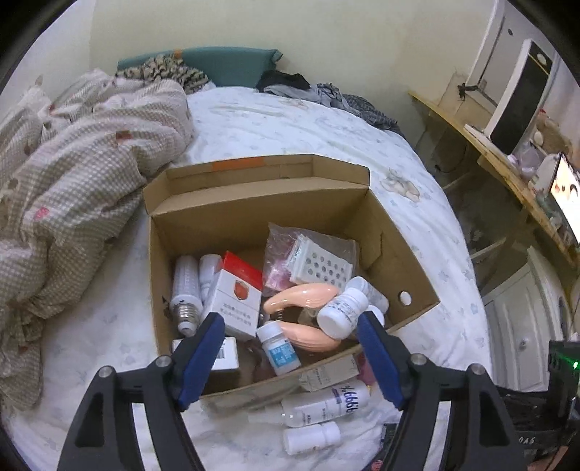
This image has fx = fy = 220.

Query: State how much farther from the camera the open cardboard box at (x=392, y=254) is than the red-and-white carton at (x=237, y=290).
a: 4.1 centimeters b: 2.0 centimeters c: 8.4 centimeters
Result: a
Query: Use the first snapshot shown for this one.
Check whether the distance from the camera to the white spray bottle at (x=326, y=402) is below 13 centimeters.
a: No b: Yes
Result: a
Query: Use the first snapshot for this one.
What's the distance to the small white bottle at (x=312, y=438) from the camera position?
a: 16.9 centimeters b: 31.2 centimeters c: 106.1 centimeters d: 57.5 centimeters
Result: a
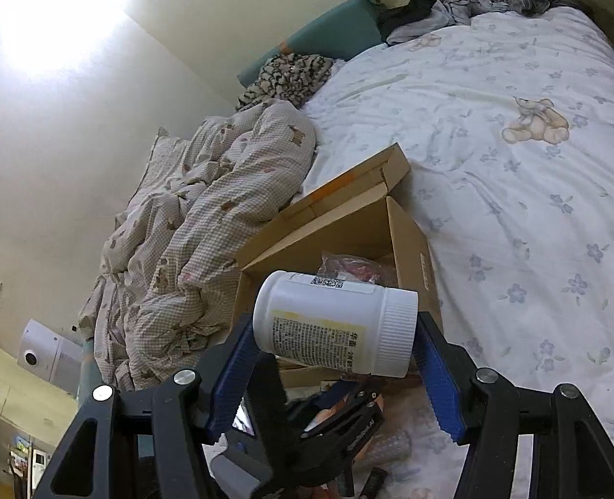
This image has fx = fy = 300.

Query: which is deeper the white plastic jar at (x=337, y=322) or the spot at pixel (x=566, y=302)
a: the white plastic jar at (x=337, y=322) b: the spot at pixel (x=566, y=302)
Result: b
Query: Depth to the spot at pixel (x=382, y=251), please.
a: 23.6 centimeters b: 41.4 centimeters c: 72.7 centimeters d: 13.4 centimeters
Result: b
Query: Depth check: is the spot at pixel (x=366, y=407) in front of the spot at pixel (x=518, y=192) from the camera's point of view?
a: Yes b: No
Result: a
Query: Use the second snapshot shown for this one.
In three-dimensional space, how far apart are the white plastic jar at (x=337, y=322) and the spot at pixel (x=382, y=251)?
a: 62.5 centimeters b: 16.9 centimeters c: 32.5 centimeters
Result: c
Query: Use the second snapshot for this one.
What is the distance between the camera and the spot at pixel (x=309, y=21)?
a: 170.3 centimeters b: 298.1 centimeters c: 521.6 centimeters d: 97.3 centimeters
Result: d
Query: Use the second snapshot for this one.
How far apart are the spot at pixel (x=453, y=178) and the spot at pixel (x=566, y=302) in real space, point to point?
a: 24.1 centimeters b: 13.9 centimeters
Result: a
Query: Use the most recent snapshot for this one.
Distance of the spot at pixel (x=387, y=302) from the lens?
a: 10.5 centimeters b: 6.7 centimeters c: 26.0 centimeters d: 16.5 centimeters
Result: a
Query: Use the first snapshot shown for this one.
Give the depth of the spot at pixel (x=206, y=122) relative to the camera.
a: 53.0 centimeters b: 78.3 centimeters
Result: a
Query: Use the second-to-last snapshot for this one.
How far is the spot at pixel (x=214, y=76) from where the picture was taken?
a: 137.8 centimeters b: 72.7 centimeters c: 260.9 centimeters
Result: b
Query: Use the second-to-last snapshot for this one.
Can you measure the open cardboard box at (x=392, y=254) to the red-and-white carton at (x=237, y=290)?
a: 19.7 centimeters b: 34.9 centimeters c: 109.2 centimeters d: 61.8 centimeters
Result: a
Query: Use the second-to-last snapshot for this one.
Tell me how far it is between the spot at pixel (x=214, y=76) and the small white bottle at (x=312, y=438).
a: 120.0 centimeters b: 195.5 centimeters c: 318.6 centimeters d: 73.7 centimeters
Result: a
